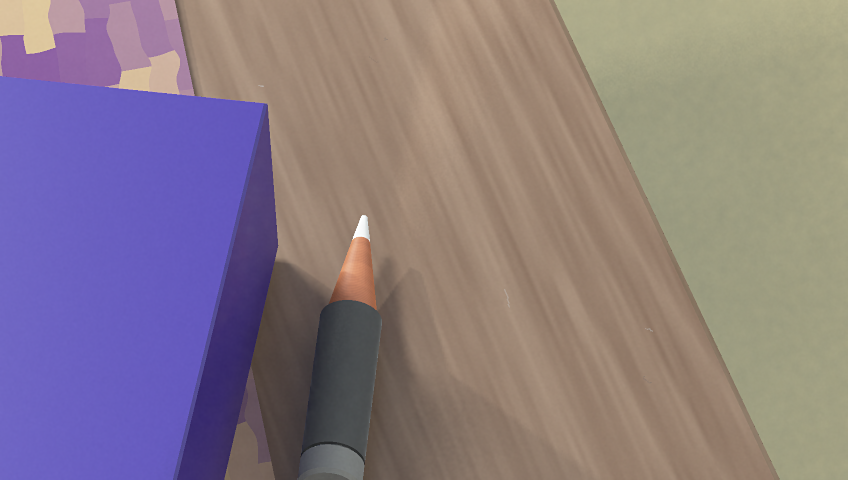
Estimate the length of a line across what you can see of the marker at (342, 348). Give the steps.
True span ≈ 1.6 cm
Edges: (316, 345), (377, 353)
Apparent span = sqrt((377 - 316)^2 + (353 - 345)^2) = 62 px
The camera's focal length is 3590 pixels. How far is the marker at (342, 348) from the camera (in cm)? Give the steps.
Distance from the camera = focal length * true span / apparent span = 3590 * 1.6 / 62 = 92.6 cm
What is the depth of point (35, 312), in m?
0.890
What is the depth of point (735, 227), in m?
2.209
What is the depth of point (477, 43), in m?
1.030
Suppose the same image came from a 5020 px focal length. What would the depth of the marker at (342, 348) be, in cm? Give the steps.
Distance from the camera = focal length * true span / apparent span = 5020 * 1.6 / 62 = 129.5 cm
